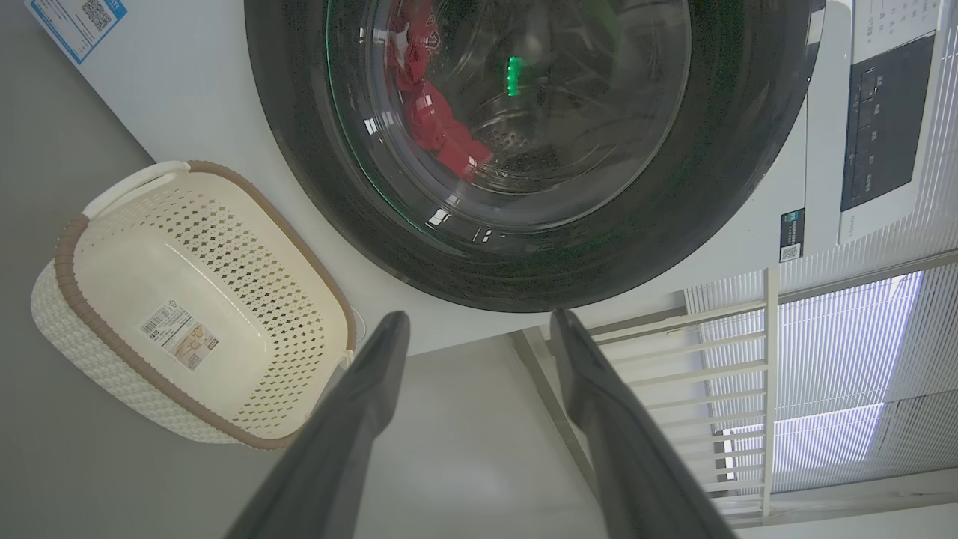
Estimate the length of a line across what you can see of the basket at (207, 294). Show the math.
True size ≈ 25.7 cm
Endpoints: (127, 403), (272, 207)
Apparent size = √((272 - 127)² + (403 - 207)²) = 244 px
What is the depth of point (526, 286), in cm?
44.1
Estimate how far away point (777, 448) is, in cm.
207.5
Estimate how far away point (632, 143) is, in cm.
39.1
